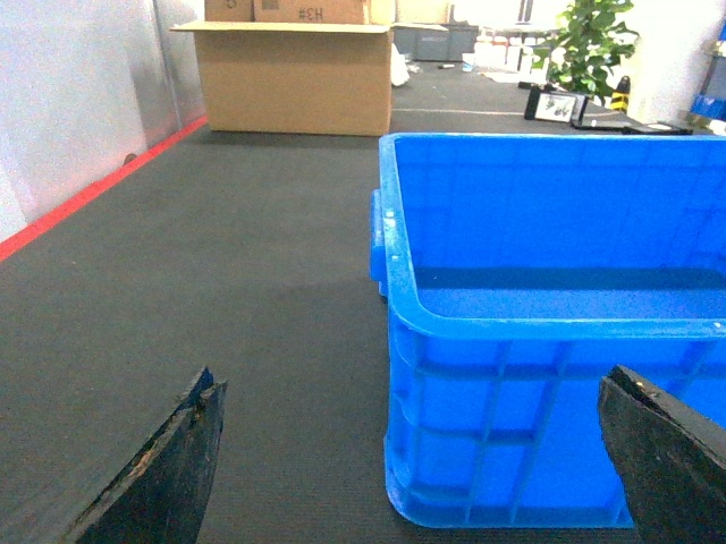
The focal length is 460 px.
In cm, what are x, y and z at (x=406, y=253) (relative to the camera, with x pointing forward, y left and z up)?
(26.1, -1.9, 1.7)

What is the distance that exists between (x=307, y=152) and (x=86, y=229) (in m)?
0.482

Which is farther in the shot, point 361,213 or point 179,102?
point 179,102

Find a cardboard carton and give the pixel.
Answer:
[297, 77]

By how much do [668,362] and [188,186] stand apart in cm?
80.6

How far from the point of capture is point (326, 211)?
0.744 metres

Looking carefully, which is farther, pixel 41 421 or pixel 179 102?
pixel 179 102

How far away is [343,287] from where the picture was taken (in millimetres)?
541

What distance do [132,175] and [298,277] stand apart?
0.526 metres

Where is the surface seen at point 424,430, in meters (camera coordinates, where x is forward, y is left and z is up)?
(0.245, -0.028, -0.078)

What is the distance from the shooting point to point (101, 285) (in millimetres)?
540

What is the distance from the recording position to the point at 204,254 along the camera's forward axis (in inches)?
24.04

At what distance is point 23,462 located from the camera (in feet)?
1.085

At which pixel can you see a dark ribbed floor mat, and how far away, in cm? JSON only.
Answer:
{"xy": [251, 285], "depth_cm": 54.3}

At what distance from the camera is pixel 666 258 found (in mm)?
544

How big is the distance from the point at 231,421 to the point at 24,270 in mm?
399

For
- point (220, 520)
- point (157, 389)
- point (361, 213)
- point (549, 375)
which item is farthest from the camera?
point (361, 213)

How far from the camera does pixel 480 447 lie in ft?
0.811

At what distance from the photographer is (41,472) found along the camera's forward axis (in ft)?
1.065
